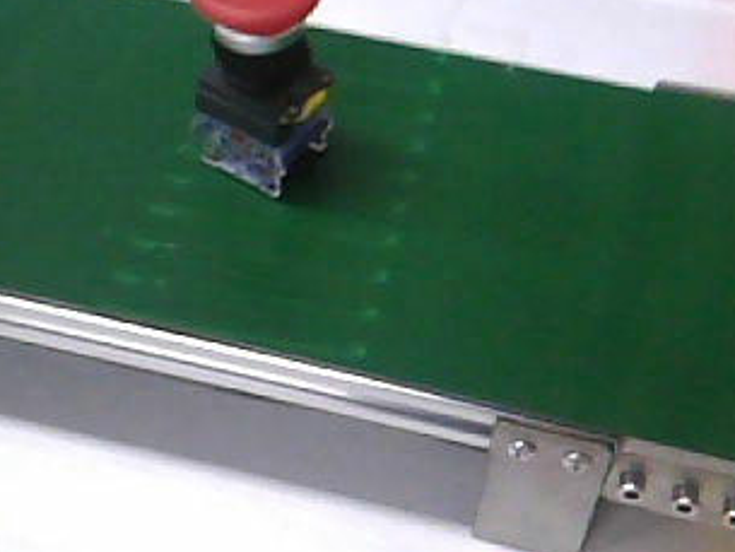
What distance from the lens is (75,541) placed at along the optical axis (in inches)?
15.09

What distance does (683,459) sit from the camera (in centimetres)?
32.7

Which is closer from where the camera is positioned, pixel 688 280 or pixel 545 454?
pixel 545 454

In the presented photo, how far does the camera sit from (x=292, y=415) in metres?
0.414

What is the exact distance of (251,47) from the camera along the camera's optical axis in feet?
1.118

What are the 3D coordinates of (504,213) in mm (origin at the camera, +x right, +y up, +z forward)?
(44, 20, 383)

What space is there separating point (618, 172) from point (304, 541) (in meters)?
0.158

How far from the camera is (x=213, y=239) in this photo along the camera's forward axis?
370 mm

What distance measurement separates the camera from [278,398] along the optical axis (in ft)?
1.159

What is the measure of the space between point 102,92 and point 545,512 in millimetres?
203

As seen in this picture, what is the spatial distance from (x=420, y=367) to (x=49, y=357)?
0.151 metres

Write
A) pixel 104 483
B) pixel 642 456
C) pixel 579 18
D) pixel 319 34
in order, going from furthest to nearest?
pixel 579 18 → pixel 319 34 → pixel 104 483 → pixel 642 456

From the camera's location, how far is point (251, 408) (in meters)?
0.416

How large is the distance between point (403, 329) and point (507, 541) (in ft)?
0.269

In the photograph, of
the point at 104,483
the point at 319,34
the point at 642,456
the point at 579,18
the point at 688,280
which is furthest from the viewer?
the point at 579,18

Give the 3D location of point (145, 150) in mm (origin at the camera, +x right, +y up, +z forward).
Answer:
(-74, 42, 393)

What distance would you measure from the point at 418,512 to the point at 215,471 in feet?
0.223

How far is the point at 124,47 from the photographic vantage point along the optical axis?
425 millimetres

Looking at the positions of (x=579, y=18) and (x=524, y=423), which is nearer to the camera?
(x=524, y=423)

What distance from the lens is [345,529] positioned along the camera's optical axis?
389 mm

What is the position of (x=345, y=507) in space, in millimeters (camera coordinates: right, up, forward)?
(-7, -75, 394)

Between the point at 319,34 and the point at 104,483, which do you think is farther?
the point at 319,34

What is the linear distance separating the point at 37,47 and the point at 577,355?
0.726 feet
